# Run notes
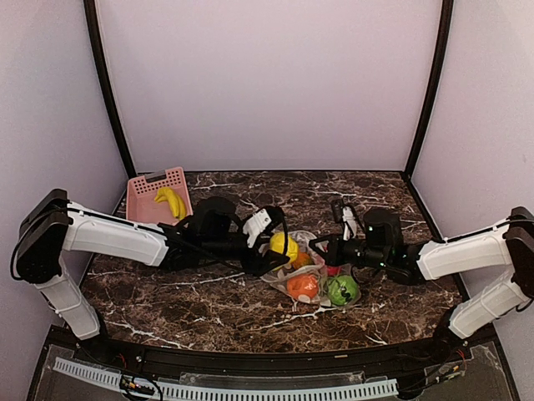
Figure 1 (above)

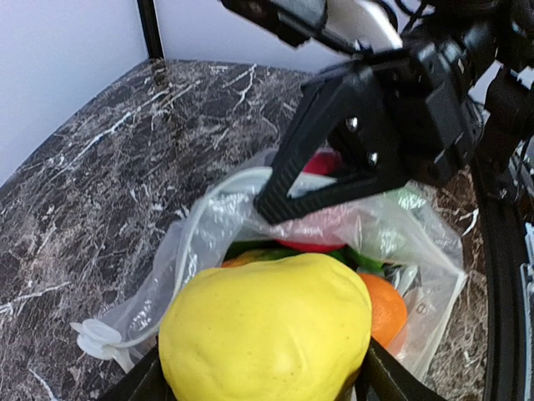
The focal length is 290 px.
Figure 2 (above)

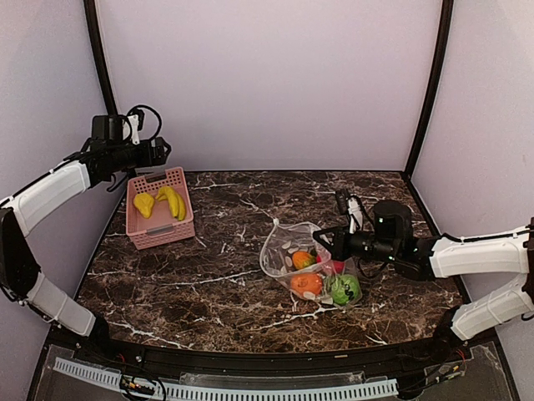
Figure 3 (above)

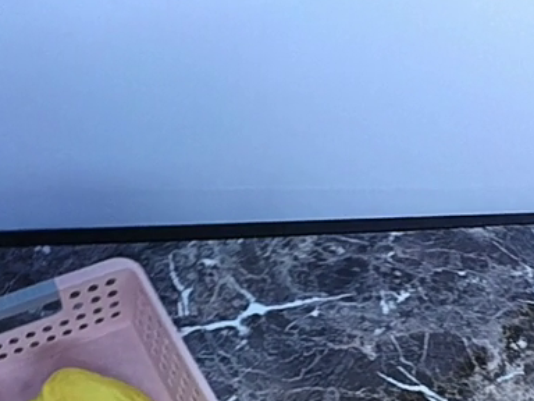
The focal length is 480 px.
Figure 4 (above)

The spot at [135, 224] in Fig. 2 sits 30 cm from the camera.
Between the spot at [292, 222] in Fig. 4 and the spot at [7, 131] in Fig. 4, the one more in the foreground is the spot at [7, 131] in Fig. 4.
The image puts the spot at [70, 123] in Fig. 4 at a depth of 39 cm.
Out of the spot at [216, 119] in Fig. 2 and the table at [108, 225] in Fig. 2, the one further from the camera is the spot at [216, 119] in Fig. 2.
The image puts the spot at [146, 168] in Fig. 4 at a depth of 45 cm.
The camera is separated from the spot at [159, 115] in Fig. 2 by 44 cm.
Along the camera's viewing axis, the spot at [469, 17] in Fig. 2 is 11 cm out.
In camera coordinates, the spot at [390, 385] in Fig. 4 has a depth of 41 cm.
